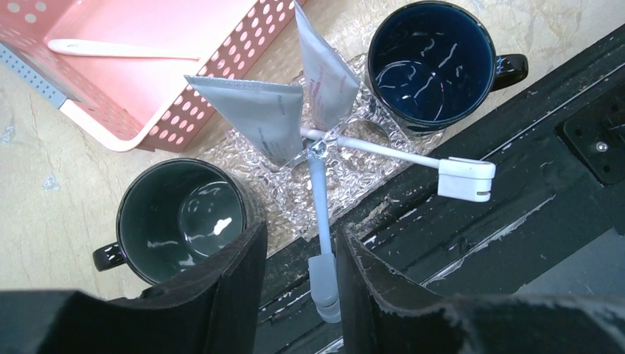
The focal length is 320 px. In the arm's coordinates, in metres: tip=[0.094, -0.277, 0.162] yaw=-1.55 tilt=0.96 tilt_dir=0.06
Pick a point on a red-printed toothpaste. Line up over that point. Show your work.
Red-printed toothpaste: at (324, 74)
Going straight down, the gripper lands at: (310, 226)
Gap right in the image ≈ 0.010 m
Gap up in the image ≈ 0.081 m
Image right, in the arm's axes = (cos(yaw), sin(yaw)) = (cos(-1.55), sin(-1.55)) = (0.021, -1.000)
Image up, in the arm's axes = (-sin(yaw), cos(yaw)) = (1.000, 0.021)
Move = gap right * image right + gap up * image up = 0.010 * (0.021, -1.000) + 0.081 * (1.000, 0.021) = (0.081, -0.008) m
Goal = tip + move = (0.094, -0.277) + (0.081, -0.008) = (0.175, -0.285) m
Distance to move = sqrt(0.081^2 + (-0.008)^2) = 0.081 m
Lined up before moving (within 0.02 m)? 0.081 >= 0.02, so no
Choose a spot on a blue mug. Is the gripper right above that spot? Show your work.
Blue mug: at (431, 63)
Going straight down, the gripper lands at: (310, 226)
Gap right in the image ≈ 0.100 m
Gap up in the image ≈ 0.138 m
Image right, in the arm's axes = (cos(yaw), sin(yaw)) = (cos(-1.55), sin(-1.55)) = (0.021, -1.000)
Image up, in the arm's axes = (-sin(yaw), cos(yaw)) = (1.000, 0.021)
Move = gap right * image right + gap up * image up = 0.100 * (0.021, -1.000) + 0.138 * (1.000, 0.021) = (0.140, -0.097) m
Goal = tip + move = (0.094, -0.277) + (0.140, -0.097) = (0.234, -0.374) m
Distance to move = sqrt(0.140^2 + (-0.097)^2) = 0.170 m
Lined up (within 0.02 m)? 0.170 >= 0.02, so no
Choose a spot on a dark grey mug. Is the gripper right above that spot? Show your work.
Dark grey mug: at (180, 222)
Going straight down, the gripper lands at: (310, 226)
Gap right in the image ≈ -0.123 m
Gap up in the image ≈ 0.000 m
Image right, in the arm's axes = (cos(yaw), sin(yaw)) = (cos(-1.55), sin(-1.55)) = (0.021, -1.000)
Image up, in the arm's axes = (-sin(yaw), cos(yaw)) = (1.000, 0.021)
Move = gap right * image right + gap up * image up = -0.123 * (0.021, -1.000) + 0.000 * (1.000, 0.021) = (-0.003, 0.123) m
Goal = tip + move = (0.094, -0.277) + (-0.003, 0.123) = (0.091, -0.154) m
Distance to move = sqrt((-0.003)^2 + 0.123^2) = 0.123 m
Lined up (within 0.02 m)? 0.123 >= 0.02, so no
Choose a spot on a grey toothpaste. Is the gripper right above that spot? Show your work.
Grey toothpaste: at (254, 118)
Going straight down, the gripper lands at: (310, 226)
Gap right in the image ≈ -0.026 m
Gap up in the image ≈ 0.057 m
Image right, in the arm's axes = (cos(yaw), sin(yaw)) = (cos(-1.55), sin(-1.55)) = (0.021, -1.000)
Image up, in the arm's axes = (-sin(yaw), cos(yaw)) = (1.000, 0.021)
Move = gap right * image right + gap up * image up = -0.026 * (0.021, -1.000) + 0.057 * (1.000, 0.021) = (0.056, 0.027) m
Goal = tip + move = (0.094, -0.277) + (0.056, 0.027) = (0.150, -0.250) m
Distance to move = sqrt(0.056^2 + 0.027^2) = 0.062 m
Lined up (within 0.02 m)? 0.062 >= 0.02, so no
